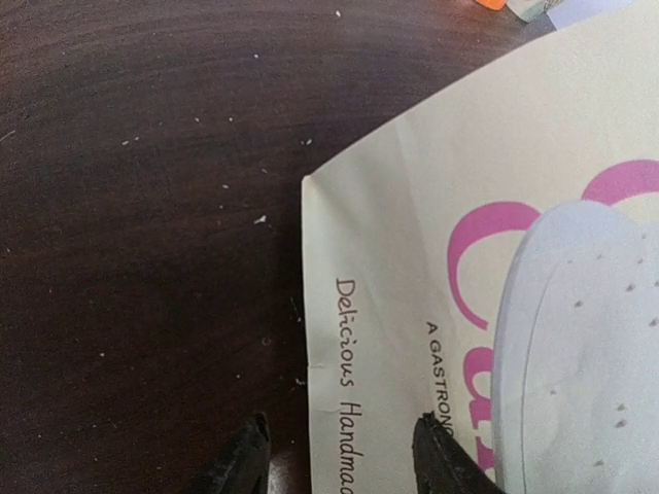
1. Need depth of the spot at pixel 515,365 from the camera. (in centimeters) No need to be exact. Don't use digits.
seven centimetres
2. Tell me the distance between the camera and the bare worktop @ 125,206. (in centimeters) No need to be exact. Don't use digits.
twelve centimetres
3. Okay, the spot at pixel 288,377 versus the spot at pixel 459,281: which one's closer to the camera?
the spot at pixel 459,281
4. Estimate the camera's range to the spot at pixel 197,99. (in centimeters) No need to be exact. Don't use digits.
fourteen centimetres
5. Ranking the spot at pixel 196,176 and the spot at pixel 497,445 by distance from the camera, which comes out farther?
the spot at pixel 196,176
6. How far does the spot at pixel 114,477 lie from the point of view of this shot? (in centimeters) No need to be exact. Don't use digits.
ten centimetres
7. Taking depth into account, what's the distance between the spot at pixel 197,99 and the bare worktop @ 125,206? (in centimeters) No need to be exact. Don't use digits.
six centimetres
